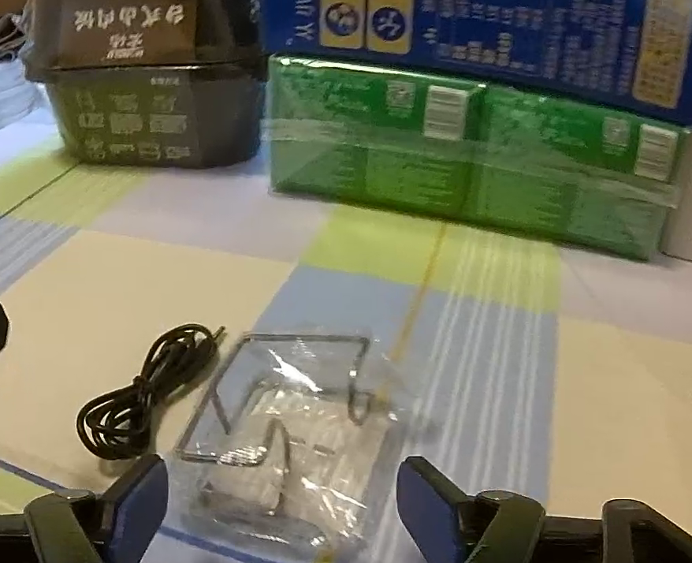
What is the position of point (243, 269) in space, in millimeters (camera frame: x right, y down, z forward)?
(-56, -7, 319)

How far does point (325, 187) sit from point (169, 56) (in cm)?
13.7

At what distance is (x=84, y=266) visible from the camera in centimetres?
31.4

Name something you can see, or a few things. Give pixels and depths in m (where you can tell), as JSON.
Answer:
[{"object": "clear plastic bag", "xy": [295, 452]}, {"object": "black food container", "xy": [149, 57], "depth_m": 0.361}, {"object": "coiled black cable", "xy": [145, 393]}]

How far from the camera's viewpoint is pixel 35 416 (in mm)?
220

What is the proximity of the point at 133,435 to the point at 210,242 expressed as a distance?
0.158m

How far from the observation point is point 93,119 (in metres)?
0.397

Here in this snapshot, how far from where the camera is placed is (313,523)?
192 mm

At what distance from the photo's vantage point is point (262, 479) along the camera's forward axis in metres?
0.198

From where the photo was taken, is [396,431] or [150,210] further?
[150,210]

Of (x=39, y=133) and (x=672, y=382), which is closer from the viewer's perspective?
(x=672, y=382)

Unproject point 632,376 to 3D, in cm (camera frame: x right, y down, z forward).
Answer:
(14.3, 4.4, 26.6)

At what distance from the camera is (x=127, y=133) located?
0.405m

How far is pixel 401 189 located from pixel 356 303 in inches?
4.05

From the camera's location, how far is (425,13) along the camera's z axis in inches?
12.39

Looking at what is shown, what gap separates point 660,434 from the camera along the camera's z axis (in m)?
0.235

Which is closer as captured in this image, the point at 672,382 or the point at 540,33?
the point at 672,382

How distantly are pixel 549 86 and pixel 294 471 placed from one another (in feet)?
0.839
